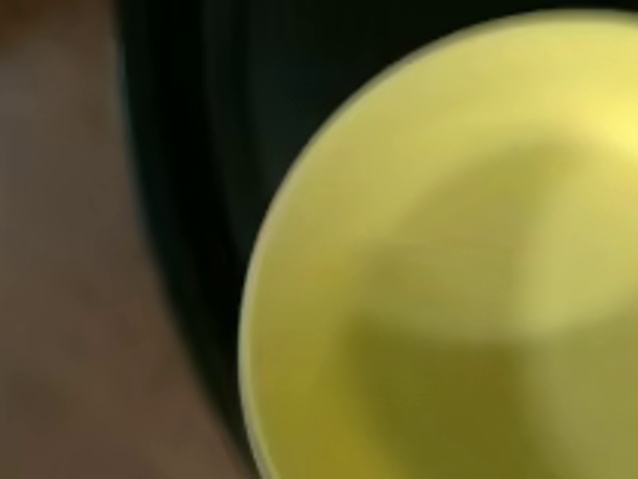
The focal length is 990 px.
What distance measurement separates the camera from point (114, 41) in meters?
0.227

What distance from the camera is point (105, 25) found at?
0.241m

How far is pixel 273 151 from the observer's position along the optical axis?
0.237 meters

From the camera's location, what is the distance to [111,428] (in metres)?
0.257

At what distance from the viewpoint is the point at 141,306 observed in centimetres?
25.0

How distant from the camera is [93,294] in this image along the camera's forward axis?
0.252 meters

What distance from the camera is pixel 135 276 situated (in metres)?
0.249
